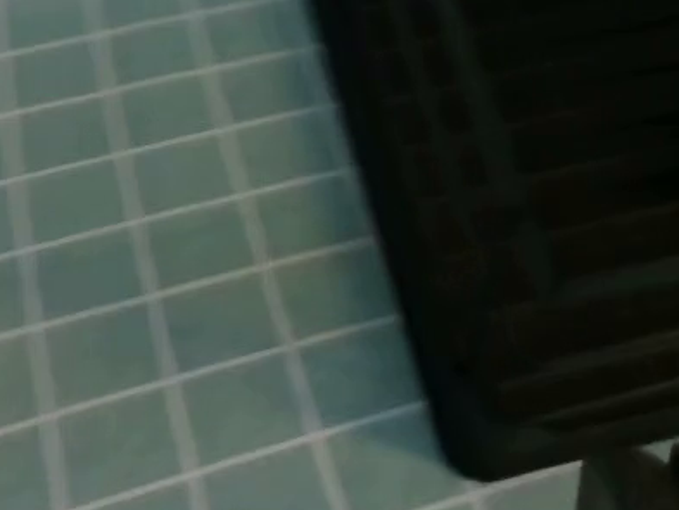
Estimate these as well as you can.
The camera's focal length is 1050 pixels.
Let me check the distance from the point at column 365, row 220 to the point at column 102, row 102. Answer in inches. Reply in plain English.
About 6.2 inches apart.
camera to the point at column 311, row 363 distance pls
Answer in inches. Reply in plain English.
18.0 inches or so.
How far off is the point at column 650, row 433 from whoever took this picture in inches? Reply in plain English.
Roughly 16.6 inches.
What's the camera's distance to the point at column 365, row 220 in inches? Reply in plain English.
19.9 inches.
